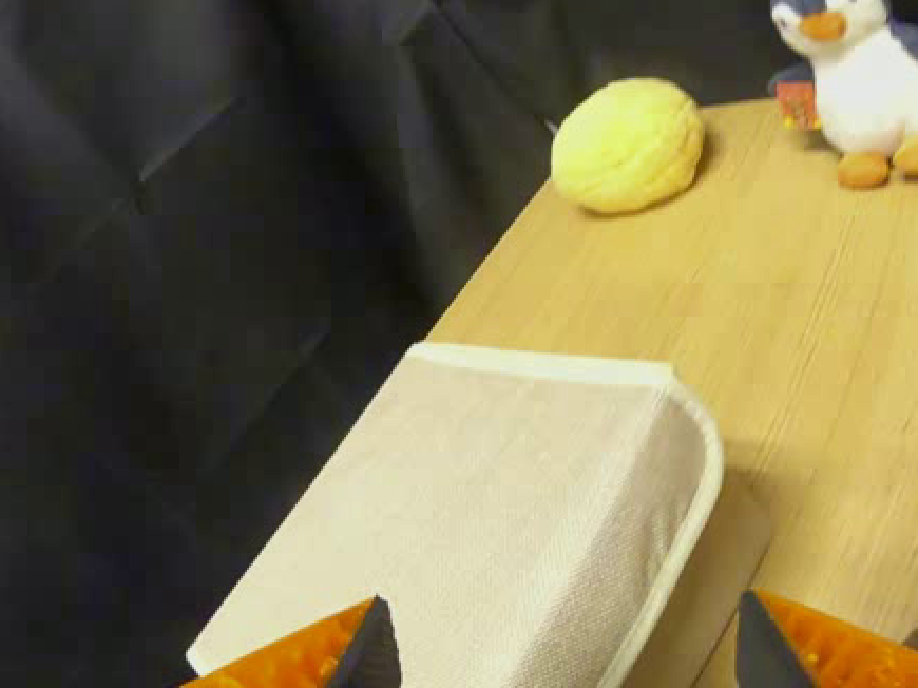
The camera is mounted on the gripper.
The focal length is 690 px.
Input: To shift the view from the yellow round plush ball toward the penguin plush toy, should the camera pan left or right?
[A] left
[B] right
Output: B
Input: Could the gripper sweep through the whole left half of the photo and hit the yellow round plush ball?
[A] no
[B] yes
Output: A
